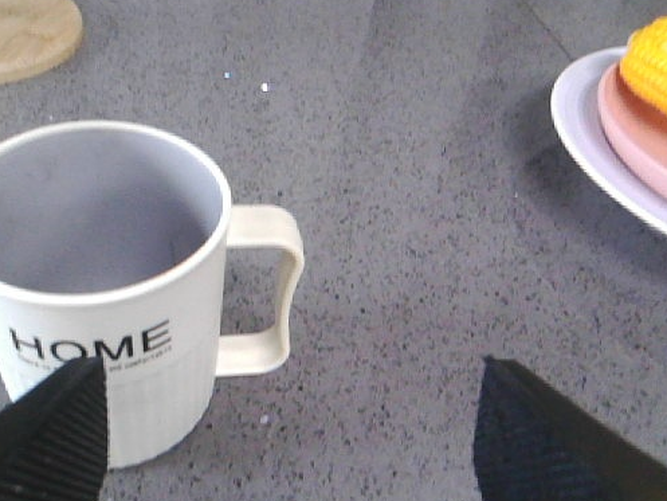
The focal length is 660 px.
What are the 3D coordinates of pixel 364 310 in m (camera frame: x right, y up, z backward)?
(0.014, -0.028, -0.308)

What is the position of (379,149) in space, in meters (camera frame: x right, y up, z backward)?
(0.027, 0.061, -0.399)

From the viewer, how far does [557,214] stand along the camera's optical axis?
1.239 feet

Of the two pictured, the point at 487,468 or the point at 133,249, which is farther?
the point at 133,249

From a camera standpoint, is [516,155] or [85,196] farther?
[516,155]

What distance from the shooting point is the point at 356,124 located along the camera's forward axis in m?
0.416

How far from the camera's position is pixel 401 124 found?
1.385 ft

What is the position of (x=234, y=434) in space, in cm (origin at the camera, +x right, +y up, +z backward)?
(-3.8, -7.1, -25.5)

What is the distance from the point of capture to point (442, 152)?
1.334 feet

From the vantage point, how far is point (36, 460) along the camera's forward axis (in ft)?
0.274

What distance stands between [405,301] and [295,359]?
2.50 inches

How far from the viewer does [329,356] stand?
0.943ft

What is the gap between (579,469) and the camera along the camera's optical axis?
76 millimetres

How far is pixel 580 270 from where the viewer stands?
348mm

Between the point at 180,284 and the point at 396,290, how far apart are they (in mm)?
155

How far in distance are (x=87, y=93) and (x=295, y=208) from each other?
160mm

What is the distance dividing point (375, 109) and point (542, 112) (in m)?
0.115

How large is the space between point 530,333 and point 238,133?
0.657 ft

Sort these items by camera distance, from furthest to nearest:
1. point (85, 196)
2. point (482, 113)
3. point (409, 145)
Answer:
point (482, 113), point (409, 145), point (85, 196)

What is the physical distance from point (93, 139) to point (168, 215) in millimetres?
39

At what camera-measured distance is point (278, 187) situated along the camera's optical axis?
36.3cm

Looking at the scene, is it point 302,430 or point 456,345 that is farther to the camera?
point 456,345

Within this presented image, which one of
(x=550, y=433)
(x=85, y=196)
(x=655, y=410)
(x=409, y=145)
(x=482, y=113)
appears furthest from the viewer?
(x=482, y=113)
